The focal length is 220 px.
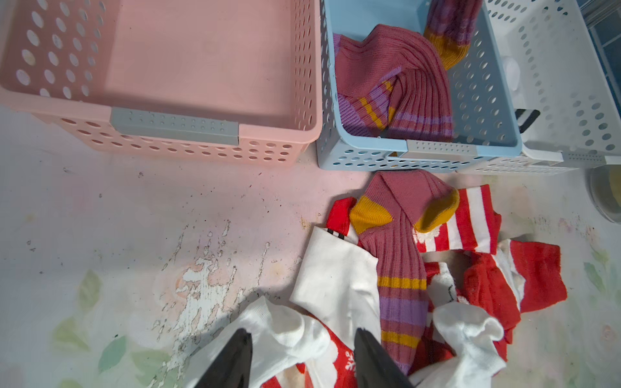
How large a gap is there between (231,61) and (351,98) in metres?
0.15

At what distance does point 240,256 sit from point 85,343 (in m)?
0.14

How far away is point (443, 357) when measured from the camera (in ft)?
0.73

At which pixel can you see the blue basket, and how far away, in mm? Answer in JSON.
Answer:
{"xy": [369, 158], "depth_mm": 235}

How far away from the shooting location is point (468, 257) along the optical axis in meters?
0.29

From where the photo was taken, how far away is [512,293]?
25.8cm

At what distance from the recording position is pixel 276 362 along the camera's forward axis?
17.4cm

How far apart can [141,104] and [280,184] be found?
0.531 feet

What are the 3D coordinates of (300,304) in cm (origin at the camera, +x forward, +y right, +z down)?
(21.1, -0.3, 8.8)

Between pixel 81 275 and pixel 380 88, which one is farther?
pixel 380 88

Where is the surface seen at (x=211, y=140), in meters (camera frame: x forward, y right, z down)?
(0.161, -0.068, -0.046)

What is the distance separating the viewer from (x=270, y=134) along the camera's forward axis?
16.4 centimetres

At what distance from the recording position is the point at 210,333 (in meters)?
0.20

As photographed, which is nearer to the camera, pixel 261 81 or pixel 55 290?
pixel 55 290

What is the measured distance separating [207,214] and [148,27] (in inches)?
8.26

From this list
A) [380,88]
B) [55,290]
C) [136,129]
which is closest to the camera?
[136,129]

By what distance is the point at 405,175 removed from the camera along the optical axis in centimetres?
26.1

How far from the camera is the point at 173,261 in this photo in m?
0.20
